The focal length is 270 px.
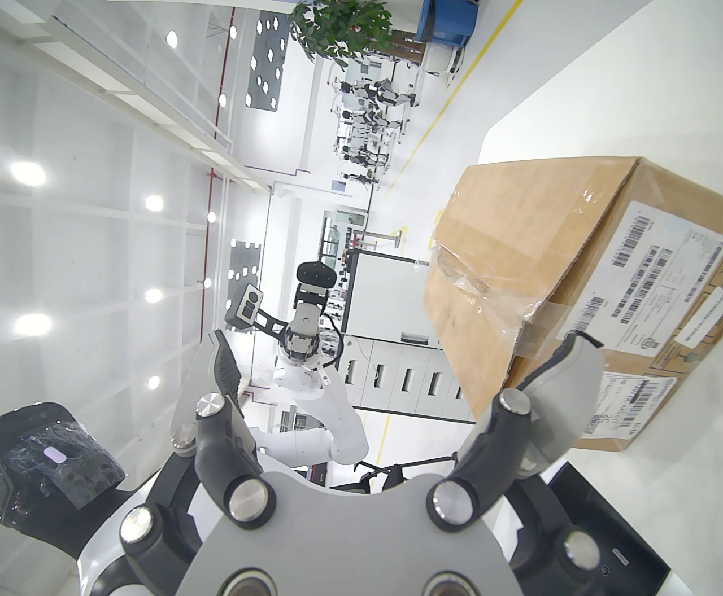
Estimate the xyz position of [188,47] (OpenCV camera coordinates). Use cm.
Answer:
(-289.7, -414.2, 423.9)

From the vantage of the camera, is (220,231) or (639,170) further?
(220,231)

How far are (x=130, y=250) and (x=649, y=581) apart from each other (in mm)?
5596

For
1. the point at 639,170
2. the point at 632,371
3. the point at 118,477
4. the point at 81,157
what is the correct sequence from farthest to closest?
the point at 81,157, the point at 118,477, the point at 632,371, the point at 639,170

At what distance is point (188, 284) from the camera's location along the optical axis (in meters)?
5.485

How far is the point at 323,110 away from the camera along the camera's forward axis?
18.015ft

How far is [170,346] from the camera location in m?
5.123

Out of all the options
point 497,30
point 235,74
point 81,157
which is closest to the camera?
point 497,30

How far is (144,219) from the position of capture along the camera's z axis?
13.978ft

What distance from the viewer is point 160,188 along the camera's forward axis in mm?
4492

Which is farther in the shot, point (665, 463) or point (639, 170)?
point (665, 463)

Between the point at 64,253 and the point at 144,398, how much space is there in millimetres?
2681

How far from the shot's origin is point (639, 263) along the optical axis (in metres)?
0.180

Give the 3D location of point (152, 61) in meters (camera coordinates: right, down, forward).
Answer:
(-3.078, -3.451, 3.700)

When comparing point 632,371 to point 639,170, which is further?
point 632,371

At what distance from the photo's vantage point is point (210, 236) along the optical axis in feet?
19.319

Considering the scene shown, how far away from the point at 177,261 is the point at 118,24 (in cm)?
349.0

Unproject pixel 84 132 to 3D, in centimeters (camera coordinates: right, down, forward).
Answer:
(-356.2, -210.3, 322.3)

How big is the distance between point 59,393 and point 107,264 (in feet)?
5.874

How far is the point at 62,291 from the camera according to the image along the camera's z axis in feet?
10.748

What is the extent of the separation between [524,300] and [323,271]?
0.287 meters

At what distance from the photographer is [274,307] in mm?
6185

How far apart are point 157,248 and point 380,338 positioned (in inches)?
202.67
